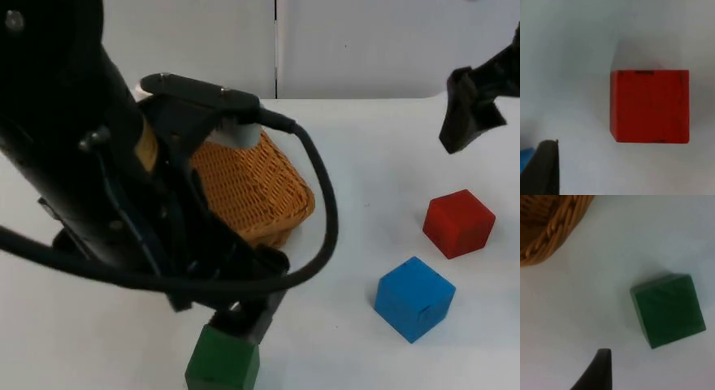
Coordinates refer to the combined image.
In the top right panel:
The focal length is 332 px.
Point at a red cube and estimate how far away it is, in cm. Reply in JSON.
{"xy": [650, 106], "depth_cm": 22.4}
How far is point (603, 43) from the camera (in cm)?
27.5
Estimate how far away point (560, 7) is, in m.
0.277
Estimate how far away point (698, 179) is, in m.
0.269
